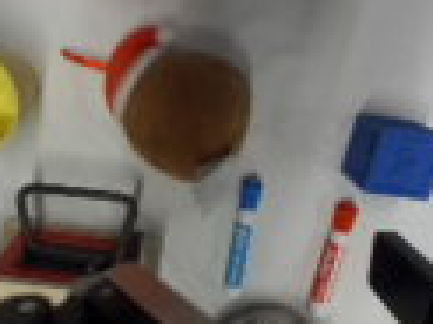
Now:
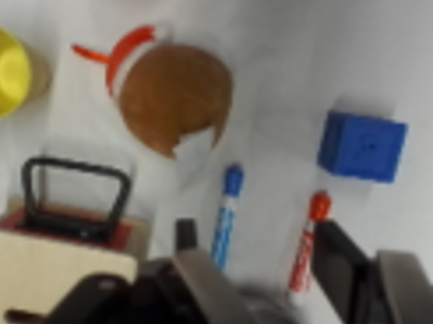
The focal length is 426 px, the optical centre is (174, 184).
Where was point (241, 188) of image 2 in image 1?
[258, 201]
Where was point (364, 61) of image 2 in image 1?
[397, 56]
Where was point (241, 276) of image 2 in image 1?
[258, 291]
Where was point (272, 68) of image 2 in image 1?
[293, 68]
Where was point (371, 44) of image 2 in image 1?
[405, 36]
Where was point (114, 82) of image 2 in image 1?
[115, 99]
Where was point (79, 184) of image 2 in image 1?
[80, 204]
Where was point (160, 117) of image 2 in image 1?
[171, 143]
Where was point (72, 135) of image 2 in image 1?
[68, 152]
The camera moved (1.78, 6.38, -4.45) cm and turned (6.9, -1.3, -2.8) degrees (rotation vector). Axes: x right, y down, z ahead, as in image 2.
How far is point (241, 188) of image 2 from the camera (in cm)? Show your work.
Same point in image 1: (258, 201)
Lens distortion: small
With the camera's turn undone = (258, 201) rotated by (-6.9, 1.3, 2.8) degrees = (267, 257)
Disparity in y = 257 - 188 = 69 px
Pixels from centre = 257 - 184 = 73 px
Depth = (focal length · move down - pixels from centre · move ahead) / disparity = (426 · 6.38 - 73 · (-4.45)) / 69 = (2717.88 - (-324.85)) / 69 = 3042.73 / 69 = 44.1 cm
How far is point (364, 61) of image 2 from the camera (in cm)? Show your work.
Same point in image 1: (397, 56)
Lens distortion: small
With the camera's turn undone = (397, 56) rotated by (-6.9, 1.3, 2.8) degrees = (408, 120)
Disparity in y = 120 - 61 = 59 px
Pixels from centre = 120 - 184 = -64 px
Depth = (focal length · move down - pixels from centre · move ahead) / disparity = (426 · 6.38 - (-64) · (-4.45)) / 59 = (2717.88 - 284.8) / 59 = 2433.08 / 59 = 41.2 cm
